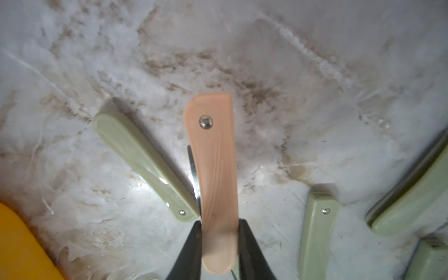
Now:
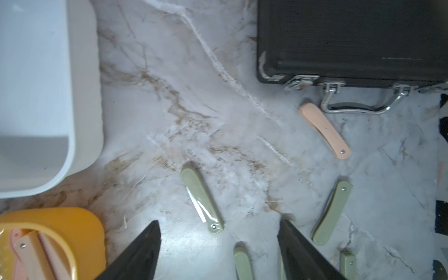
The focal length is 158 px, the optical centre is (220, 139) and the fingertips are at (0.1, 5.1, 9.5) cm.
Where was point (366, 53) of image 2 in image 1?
out of view
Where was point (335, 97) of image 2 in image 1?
out of view
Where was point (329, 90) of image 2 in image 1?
out of view
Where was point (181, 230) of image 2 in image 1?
[136, 214]
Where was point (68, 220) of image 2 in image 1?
out of view
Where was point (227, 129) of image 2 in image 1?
[176, 3]
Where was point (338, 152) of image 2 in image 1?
out of view
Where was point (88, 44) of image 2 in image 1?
out of view
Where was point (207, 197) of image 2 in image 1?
[157, 167]
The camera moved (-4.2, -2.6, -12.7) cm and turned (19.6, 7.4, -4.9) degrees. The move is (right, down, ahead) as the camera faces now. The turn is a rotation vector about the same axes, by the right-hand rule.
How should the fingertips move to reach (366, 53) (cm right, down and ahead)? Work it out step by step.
Same point in image 1: out of view, so can't triangulate
Estimated depth ≈ 17.3 cm
Right of the camera ≈ 16.1 cm
Down from the camera ≈ -8.8 cm
From the fingertips = (right, down, depth) - fingertips = (16.1, -8.8, 17.3) - (0.1, 5.1, 9.5) = (16.0, -13.9, 7.8) cm
Between the fingers? no
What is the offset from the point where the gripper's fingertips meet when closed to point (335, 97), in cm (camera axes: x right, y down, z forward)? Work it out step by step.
Same point in image 1: out of view, so can't triangulate
Estimated depth ≈ 23.9 cm
Right of the camera ≈ 17.4 cm
Down from the camera ≈ -5.9 cm
From the fingertips = (right, down, depth) - fingertips = (17.4, -5.9, 23.9) - (0.1, 5.1, 9.5) = (17.3, -11.0, 14.4) cm
Between the fingers? no
